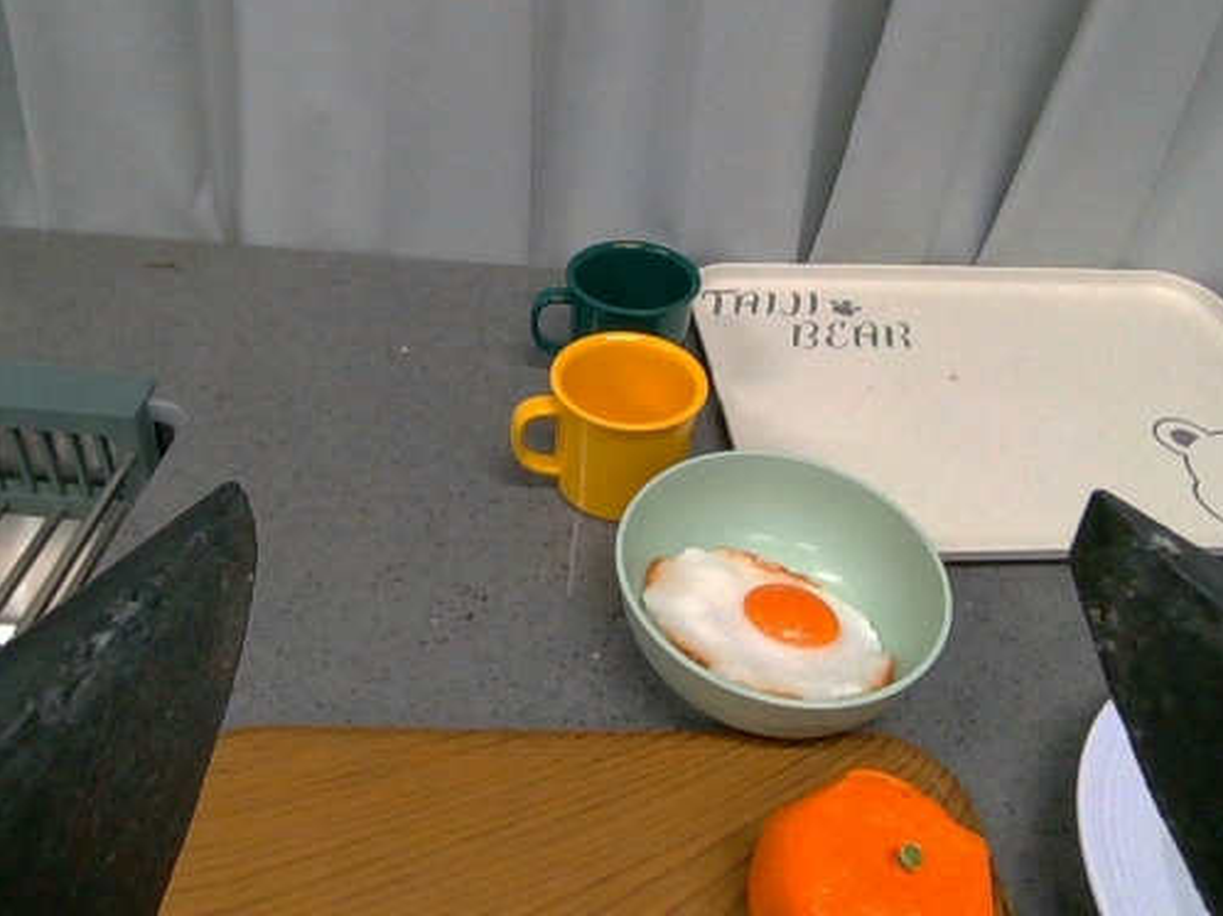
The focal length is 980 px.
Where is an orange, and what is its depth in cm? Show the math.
Location: (875, 850)
Endpoints: (757, 841), (986, 841)
Size in pixels = 986 - 757 = 229 px
Actual size ≈ 6.7 cm
Distance = focal length · actual size / size in pixels = 980 · 6.7 / 229 = 28.7 cm
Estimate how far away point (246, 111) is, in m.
0.65
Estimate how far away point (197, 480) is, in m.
0.50
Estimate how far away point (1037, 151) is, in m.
0.63
